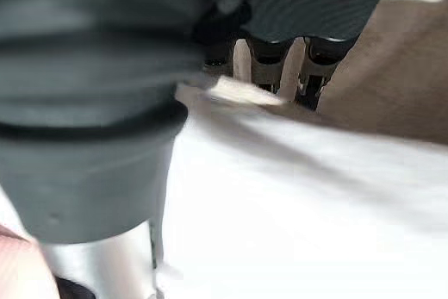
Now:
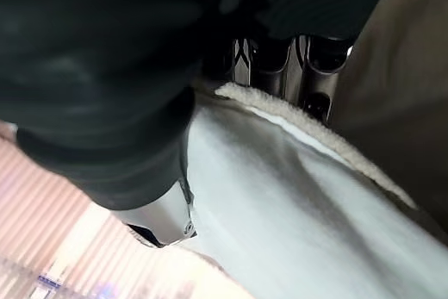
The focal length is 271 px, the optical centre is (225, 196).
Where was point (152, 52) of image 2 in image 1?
on the gripper
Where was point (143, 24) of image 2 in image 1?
on the gripper
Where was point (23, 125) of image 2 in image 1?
on the gripper
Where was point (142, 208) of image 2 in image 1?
on the gripper
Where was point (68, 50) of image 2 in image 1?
on the gripper
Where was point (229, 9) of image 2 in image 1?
on the gripper
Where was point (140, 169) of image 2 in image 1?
moved
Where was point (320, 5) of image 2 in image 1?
on the gripper
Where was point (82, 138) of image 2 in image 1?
on the gripper
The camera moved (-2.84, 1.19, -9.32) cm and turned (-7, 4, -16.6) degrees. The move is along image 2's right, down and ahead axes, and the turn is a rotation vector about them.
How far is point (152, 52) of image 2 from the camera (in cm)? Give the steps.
Same point in image 1: it moves with the camera, so can't triangulate
Depth ≈ 6.7 cm
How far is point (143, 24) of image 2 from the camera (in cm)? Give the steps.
Same point in image 1: it moves with the camera, so can't triangulate
Depth ≈ 6.1 cm
